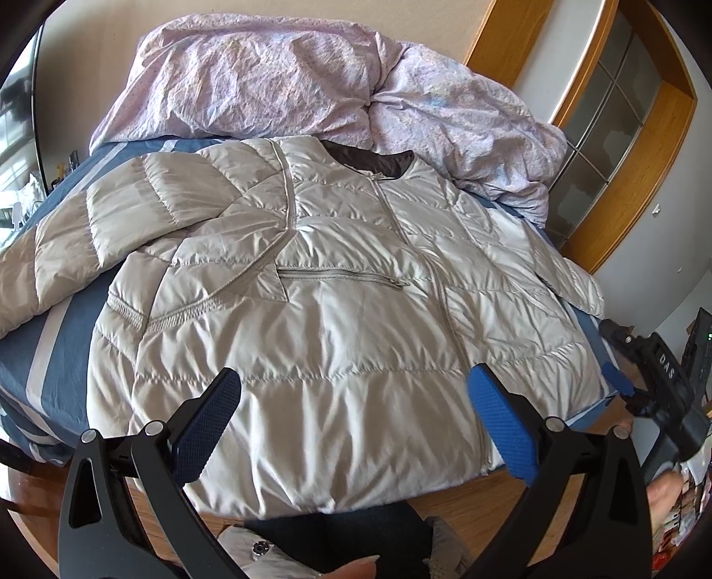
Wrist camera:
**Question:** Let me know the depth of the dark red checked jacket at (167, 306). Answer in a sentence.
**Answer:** No dark red checked jacket in view, so I can't say.

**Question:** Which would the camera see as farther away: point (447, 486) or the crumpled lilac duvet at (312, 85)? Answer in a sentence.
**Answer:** Of point (447, 486) and the crumpled lilac duvet at (312, 85), the one sitting further away is the crumpled lilac duvet at (312, 85).

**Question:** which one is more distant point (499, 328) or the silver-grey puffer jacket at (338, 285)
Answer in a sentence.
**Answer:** In this photo, of point (499, 328) and the silver-grey puffer jacket at (338, 285), the more distant one is point (499, 328).

